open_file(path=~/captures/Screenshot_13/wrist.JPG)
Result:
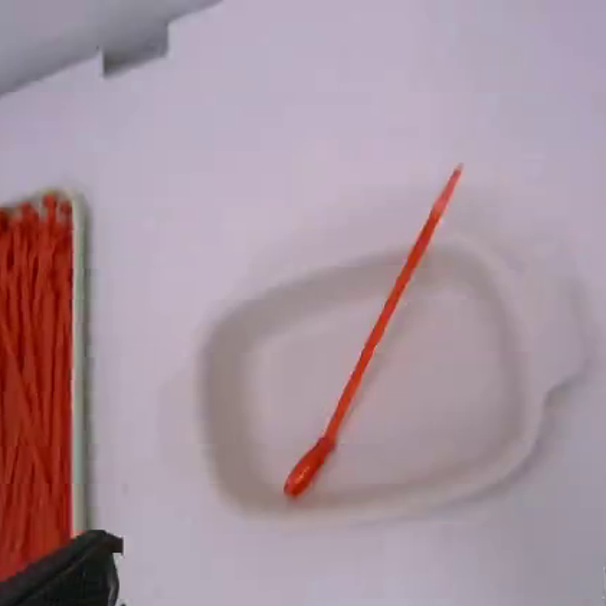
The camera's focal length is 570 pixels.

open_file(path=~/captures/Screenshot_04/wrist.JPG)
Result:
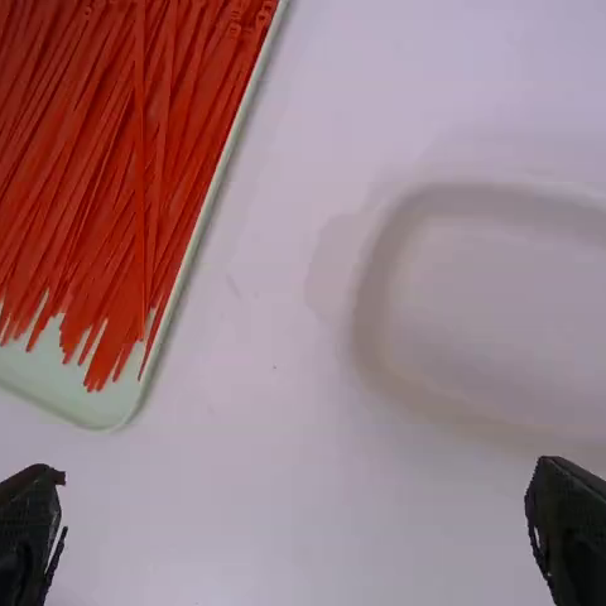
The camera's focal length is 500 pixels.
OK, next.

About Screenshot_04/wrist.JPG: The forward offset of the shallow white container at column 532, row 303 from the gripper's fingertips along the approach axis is 0.187 metres.
